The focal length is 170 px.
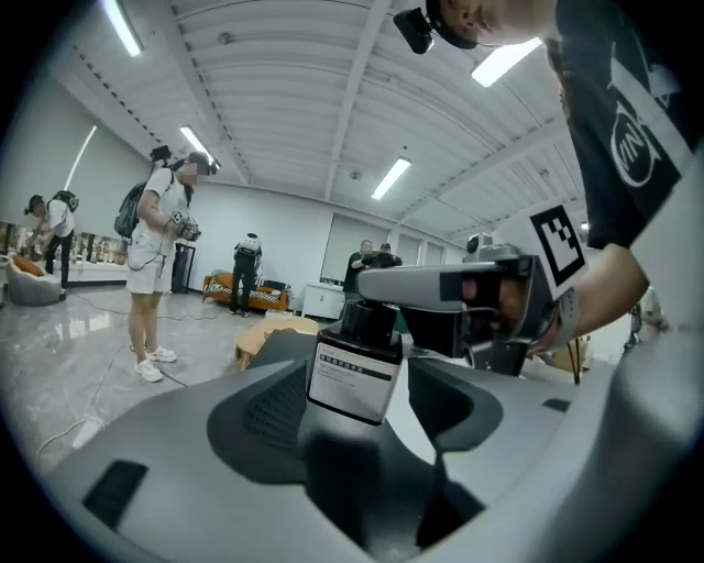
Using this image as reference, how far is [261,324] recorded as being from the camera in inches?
47.18

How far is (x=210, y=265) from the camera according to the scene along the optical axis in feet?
9.726

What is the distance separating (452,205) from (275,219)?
3.742m

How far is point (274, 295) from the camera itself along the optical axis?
9.847ft

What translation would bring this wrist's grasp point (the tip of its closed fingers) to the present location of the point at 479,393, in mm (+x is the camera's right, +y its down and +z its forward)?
(35, -15, -68)

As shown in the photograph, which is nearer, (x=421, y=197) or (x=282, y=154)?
(x=282, y=154)

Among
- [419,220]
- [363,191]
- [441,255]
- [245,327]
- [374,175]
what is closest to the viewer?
[245,327]

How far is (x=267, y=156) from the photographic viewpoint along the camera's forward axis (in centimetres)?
231.4

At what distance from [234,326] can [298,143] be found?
2.867 m

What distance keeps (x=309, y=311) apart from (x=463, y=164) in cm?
361.8

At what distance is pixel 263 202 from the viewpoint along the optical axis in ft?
10.825

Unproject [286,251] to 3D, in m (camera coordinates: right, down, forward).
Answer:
(-1.478, -0.673, 3.489)

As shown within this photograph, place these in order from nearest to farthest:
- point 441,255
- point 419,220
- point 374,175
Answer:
point 374,175
point 419,220
point 441,255

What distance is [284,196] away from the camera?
3430 mm

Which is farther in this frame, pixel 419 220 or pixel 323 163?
pixel 419 220

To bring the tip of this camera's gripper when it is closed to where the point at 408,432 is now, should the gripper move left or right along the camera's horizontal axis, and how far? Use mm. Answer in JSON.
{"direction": "right", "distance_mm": 56}

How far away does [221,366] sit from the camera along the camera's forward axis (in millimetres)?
1122

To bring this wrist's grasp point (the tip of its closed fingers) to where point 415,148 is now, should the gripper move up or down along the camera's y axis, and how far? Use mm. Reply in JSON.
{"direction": "up", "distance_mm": 1853}

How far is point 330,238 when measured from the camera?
378.2 cm

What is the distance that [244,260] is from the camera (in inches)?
95.41

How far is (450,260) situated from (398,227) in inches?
72.03

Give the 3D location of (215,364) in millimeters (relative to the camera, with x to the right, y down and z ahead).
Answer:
(-1211, 726, 1117)

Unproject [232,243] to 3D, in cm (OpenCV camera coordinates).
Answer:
(-263.7, -83.5, 312.1)

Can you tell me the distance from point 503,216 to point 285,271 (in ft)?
15.590

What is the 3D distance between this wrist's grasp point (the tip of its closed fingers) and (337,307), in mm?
3274

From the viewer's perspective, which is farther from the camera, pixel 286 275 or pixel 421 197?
pixel 286 275

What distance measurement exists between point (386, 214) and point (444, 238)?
1.777 metres
